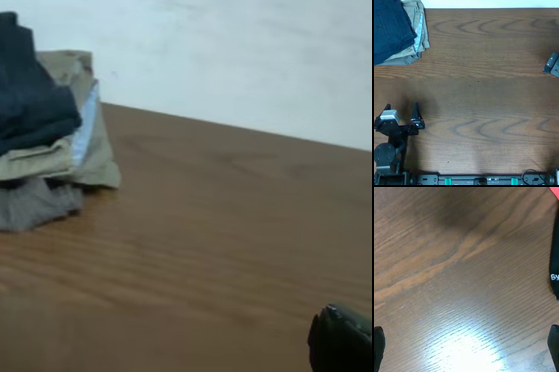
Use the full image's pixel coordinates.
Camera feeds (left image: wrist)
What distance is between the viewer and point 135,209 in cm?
42.6

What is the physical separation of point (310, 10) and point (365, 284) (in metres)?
0.327

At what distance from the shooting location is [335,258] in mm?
452

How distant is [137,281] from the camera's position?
13.72 inches

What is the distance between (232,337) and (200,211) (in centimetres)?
14.7

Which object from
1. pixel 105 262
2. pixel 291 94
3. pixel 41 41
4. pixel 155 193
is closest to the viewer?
pixel 105 262

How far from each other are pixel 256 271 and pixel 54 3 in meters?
0.377

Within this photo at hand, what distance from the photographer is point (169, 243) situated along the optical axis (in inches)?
15.68

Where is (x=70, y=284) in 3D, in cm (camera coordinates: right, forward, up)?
(-8.3, 32.4, -7.1)

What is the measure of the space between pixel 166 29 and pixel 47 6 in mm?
147

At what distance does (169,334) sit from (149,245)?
0.089 metres

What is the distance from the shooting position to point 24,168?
345mm

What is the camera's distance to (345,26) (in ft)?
1.953

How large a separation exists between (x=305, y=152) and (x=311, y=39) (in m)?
0.143

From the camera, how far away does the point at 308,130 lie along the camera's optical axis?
0.671 meters

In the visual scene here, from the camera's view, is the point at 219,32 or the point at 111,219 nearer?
the point at 111,219

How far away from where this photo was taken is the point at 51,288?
0.315m

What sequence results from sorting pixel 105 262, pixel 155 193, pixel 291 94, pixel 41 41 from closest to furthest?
pixel 105 262 < pixel 155 193 < pixel 41 41 < pixel 291 94

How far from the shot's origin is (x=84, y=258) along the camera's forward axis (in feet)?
1.152

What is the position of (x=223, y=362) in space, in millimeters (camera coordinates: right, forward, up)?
(23, 312, -114)

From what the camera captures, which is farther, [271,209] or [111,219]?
[271,209]

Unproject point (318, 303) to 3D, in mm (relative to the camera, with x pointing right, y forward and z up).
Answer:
(101, 393, -92)
